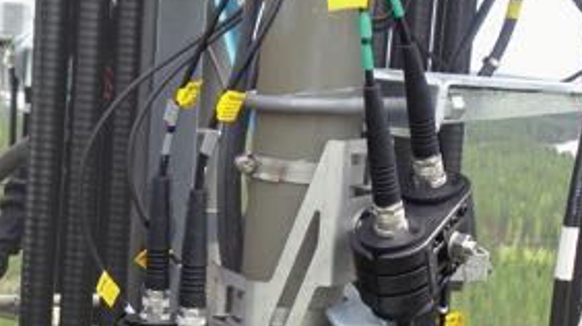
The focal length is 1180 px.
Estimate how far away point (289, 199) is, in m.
0.949
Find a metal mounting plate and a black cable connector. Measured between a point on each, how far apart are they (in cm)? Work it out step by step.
Metal mounting plate: at (318, 271), depth ≈ 91.8 cm
Black cable connector: at (195, 250), depth ≈ 93.8 cm
Offset across the image ≈ 9.9 cm
Depth offset = 93.8 − 91.8 = 2.0 cm
Straight-line distance = √(offset across the image² + depth offset²) = √(9.9² + 2.0²) = 10.1 cm
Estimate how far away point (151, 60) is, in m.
1.085
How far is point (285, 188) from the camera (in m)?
0.947
